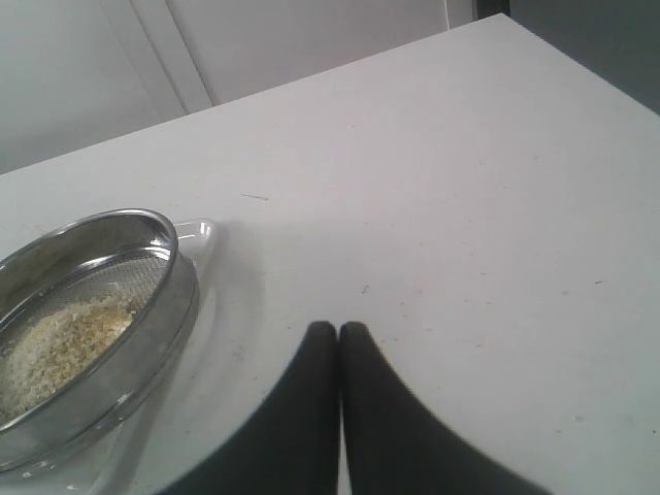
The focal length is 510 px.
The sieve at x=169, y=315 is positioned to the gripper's left.
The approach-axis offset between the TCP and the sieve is 200 millimeters.
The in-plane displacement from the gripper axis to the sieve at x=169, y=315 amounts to 106 millimeters left and 102 millimeters down.
